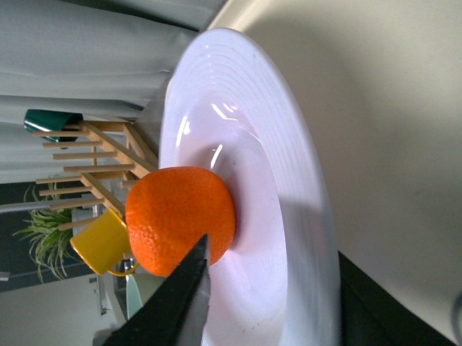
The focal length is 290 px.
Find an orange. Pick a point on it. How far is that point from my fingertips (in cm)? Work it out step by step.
Where the fingertips would meet: pixel (254, 241), depth ≈ 10.0 cm
Orange: pixel (177, 205), depth ≈ 16.9 cm
Ahead = object depth - fingertip depth = 16.9 - 10.0 = 6.9 cm
Right of the fingertips ≈ -4.0 cm
Down from the fingertips ≈ -0.6 cm
Distance = √(ahead² + right² + down²) = √(6.9² + (-4.0)² + (-0.6)²) = 8.0 cm
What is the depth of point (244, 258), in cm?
19.3
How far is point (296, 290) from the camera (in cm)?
9.2
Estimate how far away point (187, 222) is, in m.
0.166
